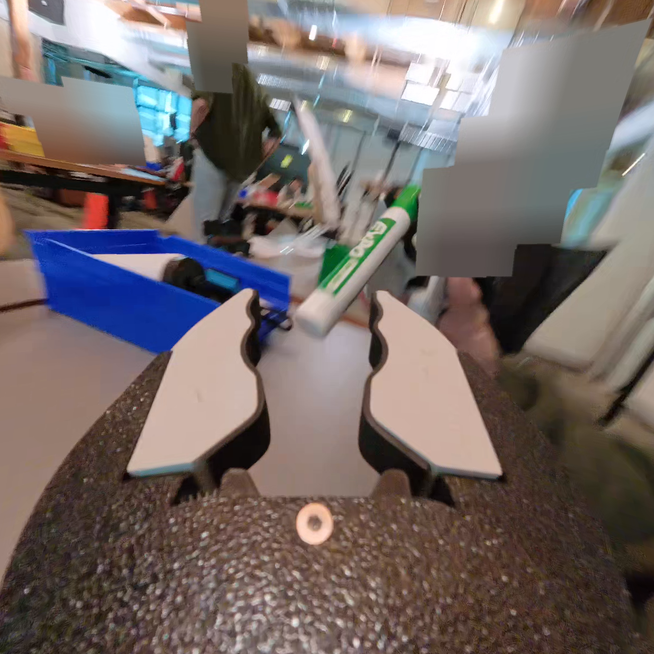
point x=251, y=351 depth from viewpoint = 9.6 centimeters
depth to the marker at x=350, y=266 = 14.6 centimeters
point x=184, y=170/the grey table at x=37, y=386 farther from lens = Point x=184, y=170
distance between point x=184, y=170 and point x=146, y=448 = 402.2 centimeters
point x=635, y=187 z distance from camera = 293.7 centimeters
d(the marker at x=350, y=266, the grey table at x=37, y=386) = 33.0 centimeters
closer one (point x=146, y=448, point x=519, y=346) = Point x=146, y=448
